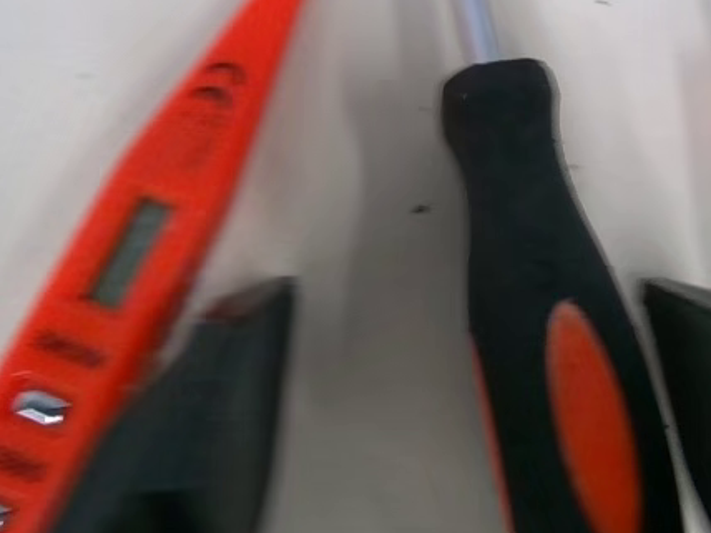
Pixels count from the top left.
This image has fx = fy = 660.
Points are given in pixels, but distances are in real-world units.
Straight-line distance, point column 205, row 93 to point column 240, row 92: 5mm.
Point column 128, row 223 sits 96mm from the camera.
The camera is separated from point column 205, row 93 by 103mm.
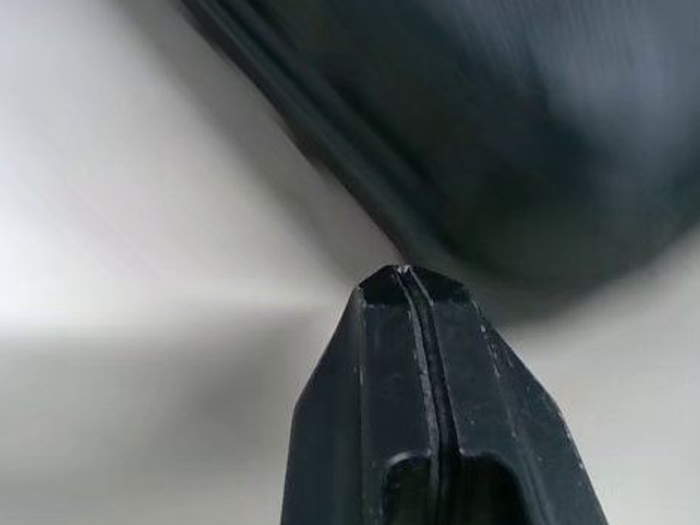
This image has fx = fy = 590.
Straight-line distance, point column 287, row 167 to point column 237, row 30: 35mm.
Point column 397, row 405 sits 61mm from the camera.
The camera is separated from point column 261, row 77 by 131mm.
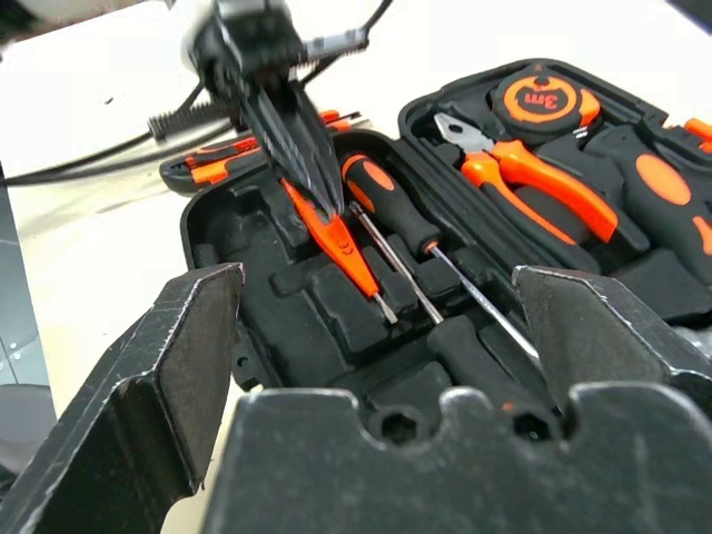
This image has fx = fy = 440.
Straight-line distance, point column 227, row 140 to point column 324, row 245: 136mm.
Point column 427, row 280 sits 216mm from the camera.
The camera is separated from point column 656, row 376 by 59mm.
